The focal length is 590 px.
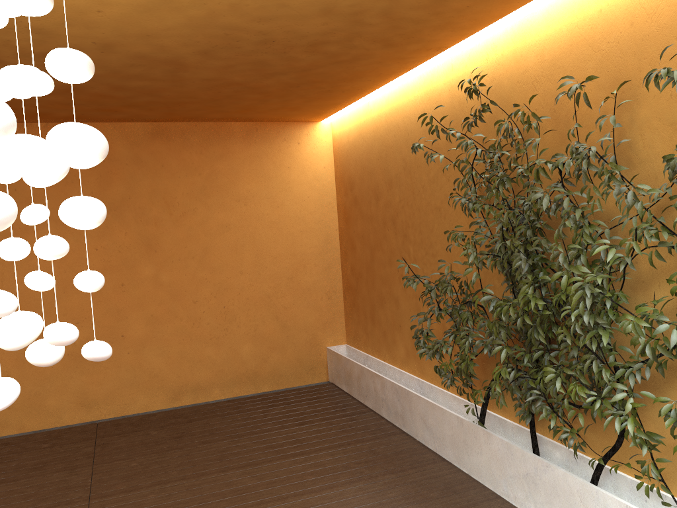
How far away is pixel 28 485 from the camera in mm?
4447

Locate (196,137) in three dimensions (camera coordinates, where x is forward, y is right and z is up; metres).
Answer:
(6.24, -1.51, 1.23)

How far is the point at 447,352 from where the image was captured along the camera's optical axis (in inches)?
155

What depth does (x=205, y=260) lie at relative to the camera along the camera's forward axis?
20.7ft

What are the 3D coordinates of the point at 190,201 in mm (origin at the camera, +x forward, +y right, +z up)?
(6228, -1577, 558)

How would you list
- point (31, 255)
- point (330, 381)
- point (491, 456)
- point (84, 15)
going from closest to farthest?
point (84, 15)
point (491, 456)
point (31, 255)
point (330, 381)

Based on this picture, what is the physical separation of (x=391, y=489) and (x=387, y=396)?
1.39 metres

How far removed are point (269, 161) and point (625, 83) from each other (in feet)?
14.0

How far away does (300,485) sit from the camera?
13.5ft

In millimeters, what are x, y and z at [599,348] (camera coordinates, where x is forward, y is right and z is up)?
(2723, 1215, -438)

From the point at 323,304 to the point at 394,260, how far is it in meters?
1.55

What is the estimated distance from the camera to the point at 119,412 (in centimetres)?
603

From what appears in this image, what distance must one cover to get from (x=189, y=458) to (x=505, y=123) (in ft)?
11.5

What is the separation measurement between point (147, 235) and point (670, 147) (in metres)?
4.89

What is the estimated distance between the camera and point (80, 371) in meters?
5.90

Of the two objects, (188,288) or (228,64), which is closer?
(228,64)

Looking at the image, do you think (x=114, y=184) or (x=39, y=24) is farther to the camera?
(x=114, y=184)

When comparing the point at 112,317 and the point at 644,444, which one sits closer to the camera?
the point at 644,444

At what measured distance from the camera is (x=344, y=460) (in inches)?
177

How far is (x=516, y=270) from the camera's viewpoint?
3.41 m

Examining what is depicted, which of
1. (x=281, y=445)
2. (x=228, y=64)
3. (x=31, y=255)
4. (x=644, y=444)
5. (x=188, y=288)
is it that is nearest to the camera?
(x=644, y=444)

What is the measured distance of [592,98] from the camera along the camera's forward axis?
10.2ft

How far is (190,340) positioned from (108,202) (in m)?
1.65
